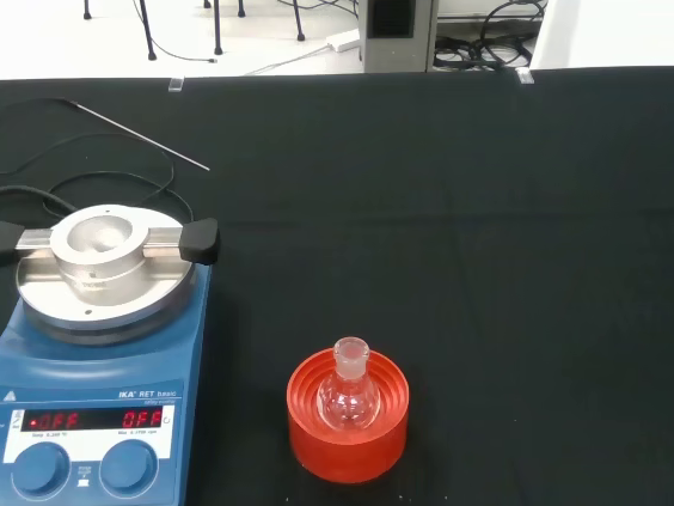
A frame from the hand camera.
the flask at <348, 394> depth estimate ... 55 cm
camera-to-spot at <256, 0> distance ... 305 cm
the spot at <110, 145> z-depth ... 91 cm
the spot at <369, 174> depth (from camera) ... 87 cm
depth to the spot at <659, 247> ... 77 cm
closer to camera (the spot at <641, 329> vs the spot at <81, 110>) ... the spot at <641, 329>
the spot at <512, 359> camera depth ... 65 cm
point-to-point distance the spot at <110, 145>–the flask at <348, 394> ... 52 cm
